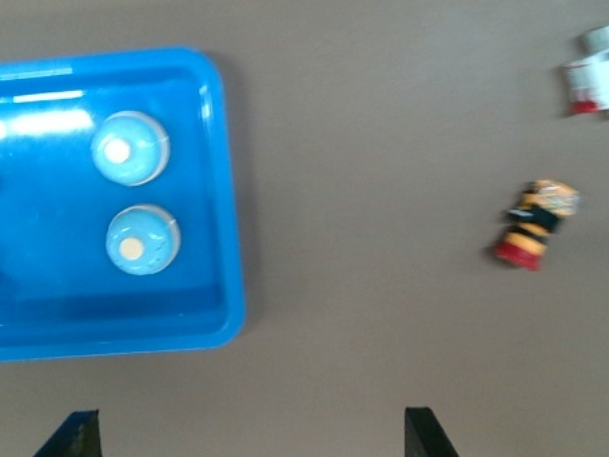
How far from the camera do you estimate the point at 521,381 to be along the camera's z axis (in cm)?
50.7

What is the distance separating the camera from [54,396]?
513 millimetres

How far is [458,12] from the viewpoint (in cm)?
44.0

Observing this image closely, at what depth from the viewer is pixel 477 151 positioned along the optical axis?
0.464 meters

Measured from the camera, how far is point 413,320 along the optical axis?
0.495m

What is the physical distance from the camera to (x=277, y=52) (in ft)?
1.467

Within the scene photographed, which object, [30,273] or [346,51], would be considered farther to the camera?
[30,273]

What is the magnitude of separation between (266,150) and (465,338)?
26.0cm

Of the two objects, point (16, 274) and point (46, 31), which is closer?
point (46, 31)

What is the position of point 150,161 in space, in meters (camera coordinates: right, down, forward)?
(-0.132, -0.057, 0.436)

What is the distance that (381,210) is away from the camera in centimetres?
47.4

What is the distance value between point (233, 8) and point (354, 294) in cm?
27.8

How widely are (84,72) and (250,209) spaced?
0.593ft

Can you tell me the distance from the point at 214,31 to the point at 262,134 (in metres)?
0.097

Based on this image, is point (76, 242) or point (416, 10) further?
point (76, 242)

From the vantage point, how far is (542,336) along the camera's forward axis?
49.8 cm

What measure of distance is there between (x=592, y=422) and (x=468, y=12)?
0.409m

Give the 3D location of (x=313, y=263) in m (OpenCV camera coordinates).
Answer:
(0.008, 0.033, 0.485)

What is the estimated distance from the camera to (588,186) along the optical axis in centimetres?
46.9

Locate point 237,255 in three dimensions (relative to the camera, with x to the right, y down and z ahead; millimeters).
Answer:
(-59, 24, 452)

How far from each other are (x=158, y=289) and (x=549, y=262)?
36.7 centimetres
